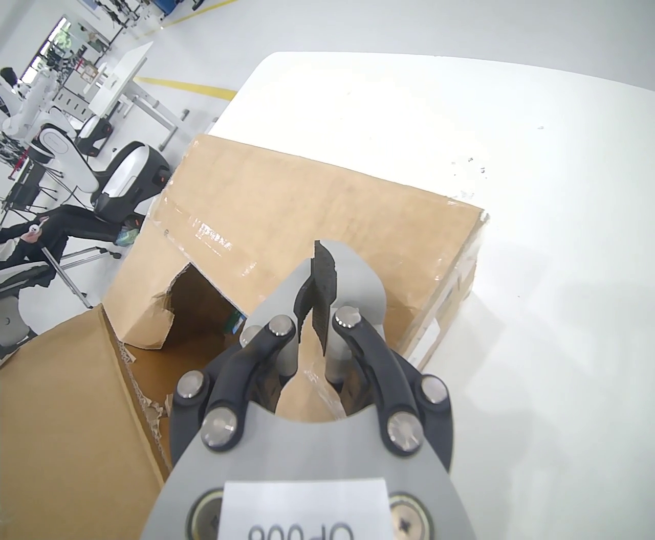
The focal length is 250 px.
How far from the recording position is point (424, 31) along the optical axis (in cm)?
116.3

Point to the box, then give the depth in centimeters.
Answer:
(307, 204), 16.0 centimeters

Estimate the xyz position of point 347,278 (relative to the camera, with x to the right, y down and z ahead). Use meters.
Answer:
(0.011, 0.006, 0.093)

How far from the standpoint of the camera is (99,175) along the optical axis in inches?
68.22

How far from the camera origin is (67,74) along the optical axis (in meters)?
3.156

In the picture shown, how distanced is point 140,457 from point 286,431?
0.601ft

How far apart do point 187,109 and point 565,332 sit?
2.994 metres

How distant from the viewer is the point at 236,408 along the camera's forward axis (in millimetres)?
62

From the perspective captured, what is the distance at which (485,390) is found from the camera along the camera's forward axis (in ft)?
0.681

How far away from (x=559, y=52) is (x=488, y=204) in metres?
1.217

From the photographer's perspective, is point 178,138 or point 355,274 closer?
point 355,274

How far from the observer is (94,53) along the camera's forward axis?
4.194 m

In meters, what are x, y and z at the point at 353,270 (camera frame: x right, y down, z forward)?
(0.014, 0.003, 0.095)

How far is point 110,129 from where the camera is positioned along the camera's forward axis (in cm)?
333.7

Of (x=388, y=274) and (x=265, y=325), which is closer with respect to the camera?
(x=265, y=325)

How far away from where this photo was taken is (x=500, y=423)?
195mm

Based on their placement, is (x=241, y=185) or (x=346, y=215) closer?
(x=346, y=215)

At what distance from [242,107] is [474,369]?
0.686 meters
